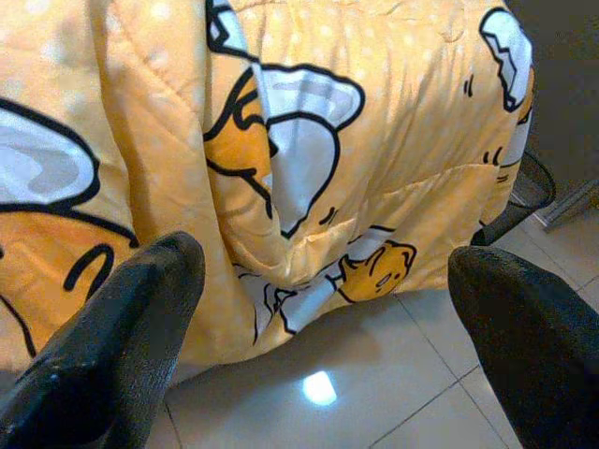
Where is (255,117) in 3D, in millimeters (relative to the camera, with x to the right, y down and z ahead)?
(-28, -70, 257)

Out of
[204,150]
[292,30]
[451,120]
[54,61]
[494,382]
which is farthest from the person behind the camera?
[451,120]

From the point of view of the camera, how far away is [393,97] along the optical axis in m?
0.356

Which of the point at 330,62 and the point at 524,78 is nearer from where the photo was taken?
the point at 330,62

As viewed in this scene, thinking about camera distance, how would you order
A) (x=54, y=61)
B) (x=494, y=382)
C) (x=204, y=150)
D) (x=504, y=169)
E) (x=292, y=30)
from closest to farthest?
(x=494, y=382) → (x=54, y=61) → (x=204, y=150) → (x=292, y=30) → (x=504, y=169)

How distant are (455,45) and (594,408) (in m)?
0.422

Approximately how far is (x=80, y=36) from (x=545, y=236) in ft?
4.103

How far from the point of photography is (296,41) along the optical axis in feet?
1.038

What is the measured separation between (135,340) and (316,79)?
11.56 inches

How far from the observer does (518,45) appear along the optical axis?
1.476ft

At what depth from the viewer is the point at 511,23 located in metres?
0.449

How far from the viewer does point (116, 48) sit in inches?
8.25

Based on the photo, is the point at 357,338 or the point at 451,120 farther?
the point at 357,338

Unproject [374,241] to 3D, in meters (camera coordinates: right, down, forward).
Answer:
(0.104, 0.028, 0.511)

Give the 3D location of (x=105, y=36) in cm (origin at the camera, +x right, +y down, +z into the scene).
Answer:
(-10.5, -10.2, 20.7)

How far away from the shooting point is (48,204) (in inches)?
7.93

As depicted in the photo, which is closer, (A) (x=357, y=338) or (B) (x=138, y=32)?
(B) (x=138, y=32)

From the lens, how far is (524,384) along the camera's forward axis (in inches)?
2.88

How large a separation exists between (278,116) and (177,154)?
0.105 meters

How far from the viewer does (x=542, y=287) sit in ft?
0.237

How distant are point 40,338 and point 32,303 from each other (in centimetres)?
2.5

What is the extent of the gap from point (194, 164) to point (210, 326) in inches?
6.84

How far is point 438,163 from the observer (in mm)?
458
